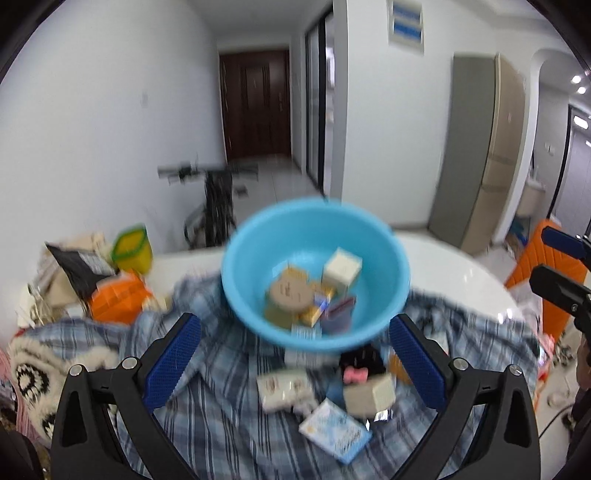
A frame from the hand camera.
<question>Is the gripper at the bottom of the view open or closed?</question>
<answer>It is open.</answer>
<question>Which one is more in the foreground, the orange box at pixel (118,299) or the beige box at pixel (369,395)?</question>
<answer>The beige box</answer>
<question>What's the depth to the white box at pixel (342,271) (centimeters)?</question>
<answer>42.4 centimeters</answer>
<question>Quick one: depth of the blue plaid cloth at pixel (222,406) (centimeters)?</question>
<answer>25.5 centimeters</answer>
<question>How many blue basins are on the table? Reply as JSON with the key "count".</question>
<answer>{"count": 1}</answer>
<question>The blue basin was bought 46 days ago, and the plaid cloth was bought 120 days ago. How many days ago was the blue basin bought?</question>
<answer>The blue basin was bought 46 days ago.</answer>
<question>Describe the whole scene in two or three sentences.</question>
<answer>A light blue basin holding several small items sits on a table partly covered by a blue and grey plaid cloth, with more small items scattered in front of it. Black gripper jaws with blue pads reach in from the bottom of the view. Behind the table are white walls, a bicycle, a tall fridge and a dark brown door.</answer>
